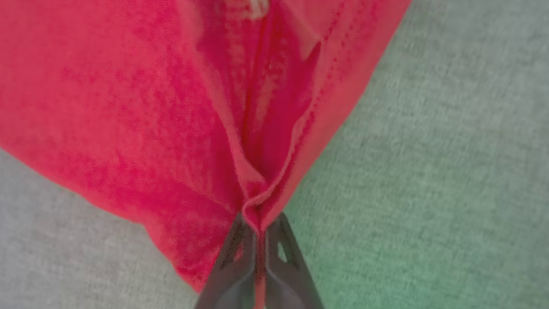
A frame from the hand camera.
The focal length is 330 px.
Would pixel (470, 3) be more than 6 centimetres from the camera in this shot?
yes
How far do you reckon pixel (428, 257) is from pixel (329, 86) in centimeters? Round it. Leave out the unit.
6
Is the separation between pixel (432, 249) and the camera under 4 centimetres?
no
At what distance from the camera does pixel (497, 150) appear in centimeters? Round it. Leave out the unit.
9
